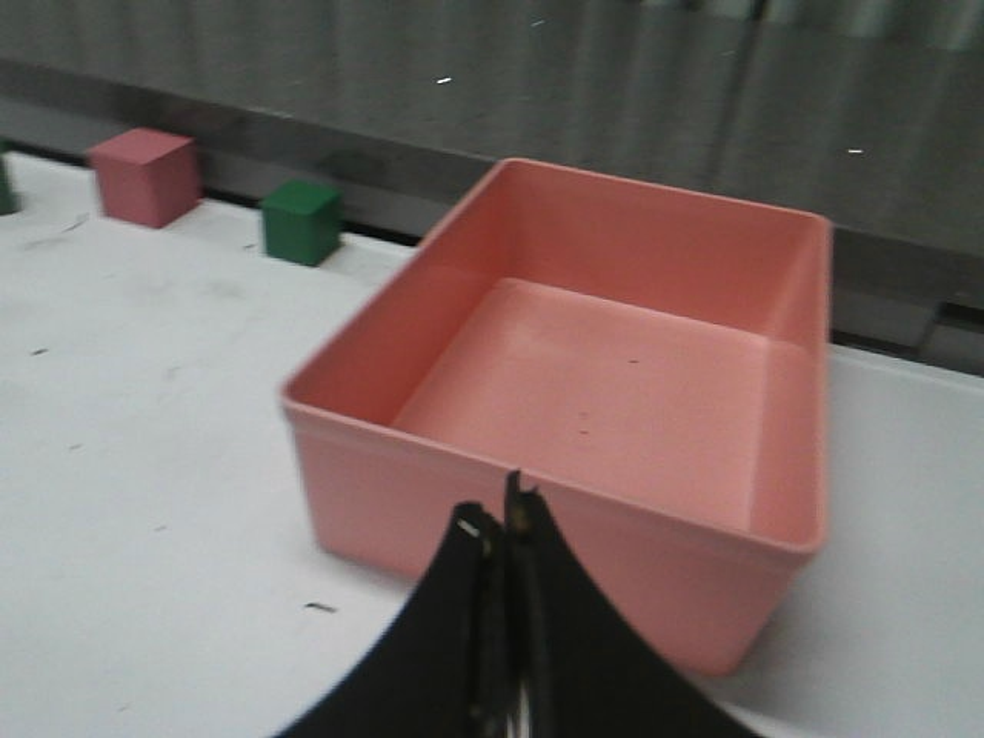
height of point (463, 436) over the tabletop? Approx. 0.0 centimetres.
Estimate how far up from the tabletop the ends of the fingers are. Approx. 22.7 centimetres.
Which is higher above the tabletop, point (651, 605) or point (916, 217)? Point (916, 217).
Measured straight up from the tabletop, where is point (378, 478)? Approx. 7.1 centimetres.
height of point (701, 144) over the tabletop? Approx. 9.0 centimetres.
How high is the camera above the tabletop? Approx. 32.1 centimetres.
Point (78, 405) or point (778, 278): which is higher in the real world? Point (778, 278).
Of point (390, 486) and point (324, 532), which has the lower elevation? Point (324, 532).
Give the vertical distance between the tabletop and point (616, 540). Approx. 7.8 centimetres.
